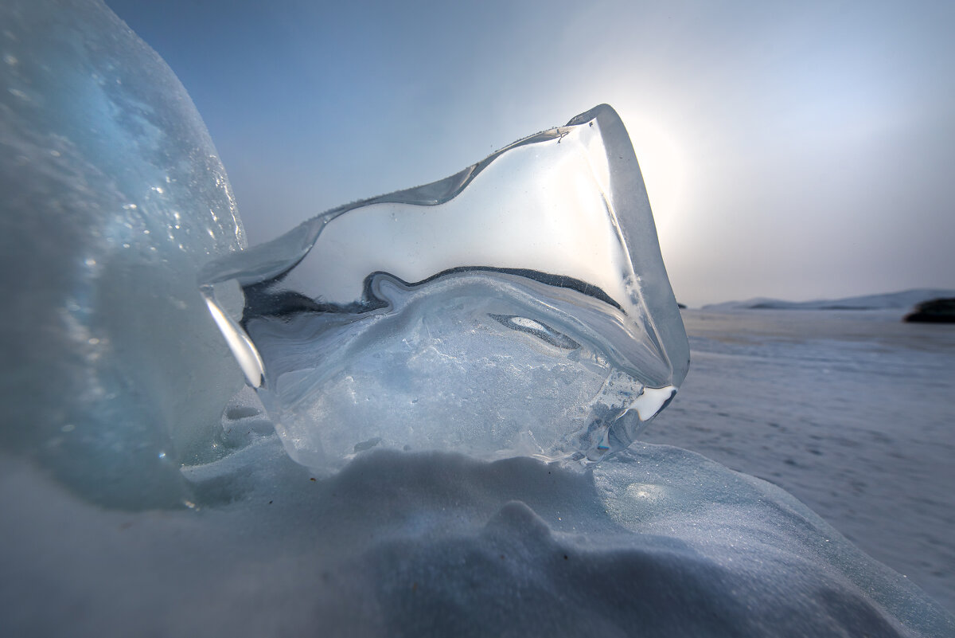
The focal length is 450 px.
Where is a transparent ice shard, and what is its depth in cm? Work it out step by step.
Pixel: (467, 311)
Opposite edges: (234, 354), (665, 273)
Size in the image = √((665 - 234)² + (354 - 273)²) = 439 px
Real size ≈ 30.0 cm
Distance = focal length · real size / size in the image = 450 · 30.0 / 439 = 30.8 cm
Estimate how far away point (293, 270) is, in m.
0.287
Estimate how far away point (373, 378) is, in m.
0.305
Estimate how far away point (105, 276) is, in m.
0.249
